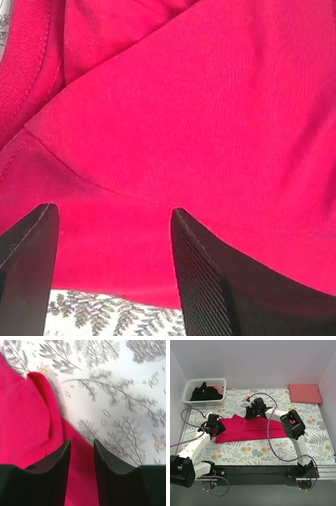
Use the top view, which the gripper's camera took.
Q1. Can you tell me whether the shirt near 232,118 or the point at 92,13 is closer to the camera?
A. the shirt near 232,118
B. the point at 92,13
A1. B.

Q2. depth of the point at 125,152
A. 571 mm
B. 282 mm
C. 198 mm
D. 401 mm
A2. C.

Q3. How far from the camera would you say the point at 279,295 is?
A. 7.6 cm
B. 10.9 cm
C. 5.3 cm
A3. A.

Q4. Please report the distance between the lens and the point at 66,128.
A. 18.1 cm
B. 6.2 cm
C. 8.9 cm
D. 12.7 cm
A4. A.

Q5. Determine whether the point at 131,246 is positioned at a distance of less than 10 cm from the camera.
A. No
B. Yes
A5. A.

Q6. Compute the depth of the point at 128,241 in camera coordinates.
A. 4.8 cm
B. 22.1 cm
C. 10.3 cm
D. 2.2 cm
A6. B.

